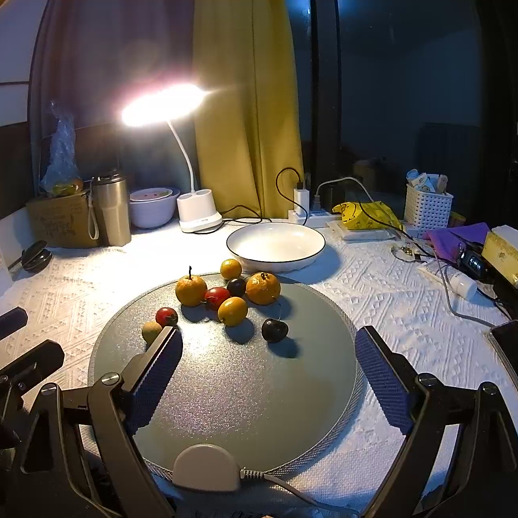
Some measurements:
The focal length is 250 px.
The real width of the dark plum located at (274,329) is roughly 1.1 inches.
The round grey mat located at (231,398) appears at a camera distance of 7.7 inches.
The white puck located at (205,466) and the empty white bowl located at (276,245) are 15.5 inches apart.
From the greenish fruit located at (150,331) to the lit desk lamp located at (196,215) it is 15.3 inches.
